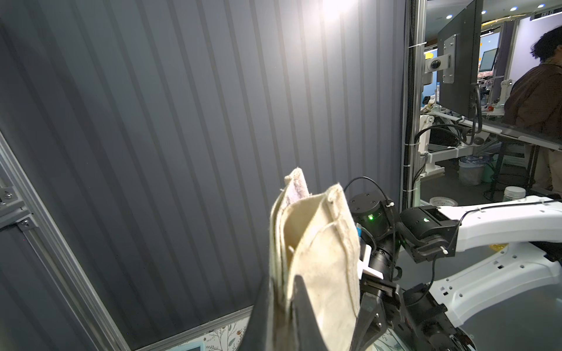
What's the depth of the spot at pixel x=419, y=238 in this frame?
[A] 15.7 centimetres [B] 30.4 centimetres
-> [B]
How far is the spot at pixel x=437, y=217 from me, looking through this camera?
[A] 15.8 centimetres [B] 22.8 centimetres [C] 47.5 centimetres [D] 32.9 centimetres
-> [D]
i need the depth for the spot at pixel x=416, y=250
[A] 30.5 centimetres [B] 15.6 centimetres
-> [A]
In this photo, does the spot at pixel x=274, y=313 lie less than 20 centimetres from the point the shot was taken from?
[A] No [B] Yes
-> [B]
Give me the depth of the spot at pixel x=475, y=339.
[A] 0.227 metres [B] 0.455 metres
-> [B]
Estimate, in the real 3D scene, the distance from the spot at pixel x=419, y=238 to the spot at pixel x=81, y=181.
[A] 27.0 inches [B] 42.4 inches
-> [A]
